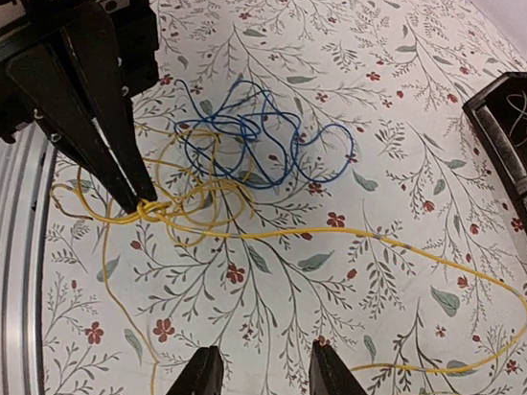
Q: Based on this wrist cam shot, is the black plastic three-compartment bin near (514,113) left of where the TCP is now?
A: No.
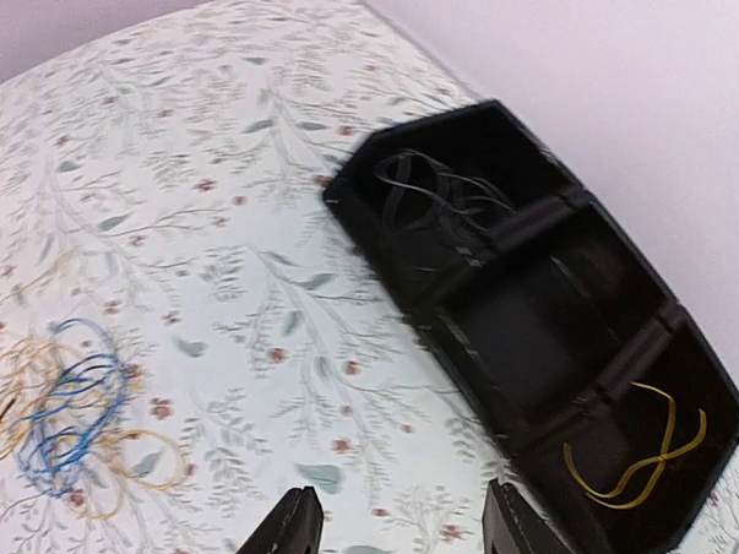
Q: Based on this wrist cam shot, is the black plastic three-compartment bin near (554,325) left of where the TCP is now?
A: No.
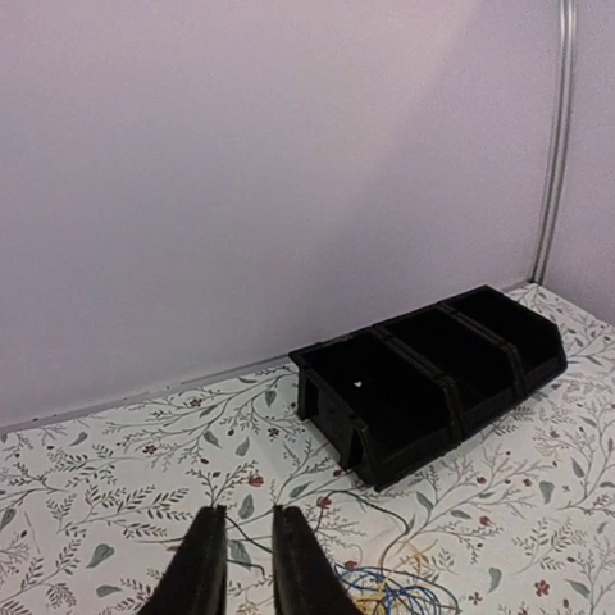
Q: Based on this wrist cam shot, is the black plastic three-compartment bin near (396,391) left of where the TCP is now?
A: No.
